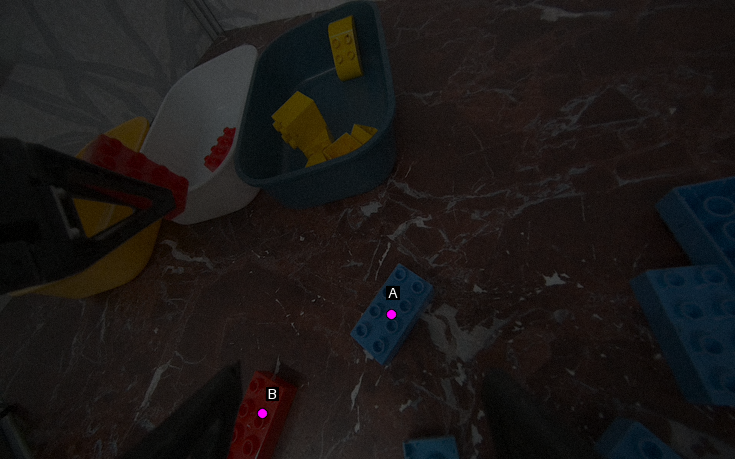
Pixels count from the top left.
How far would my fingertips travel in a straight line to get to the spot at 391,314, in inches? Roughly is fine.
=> My estimate: 4 in.
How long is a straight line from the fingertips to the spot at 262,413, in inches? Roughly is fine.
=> Roughly 5 in.
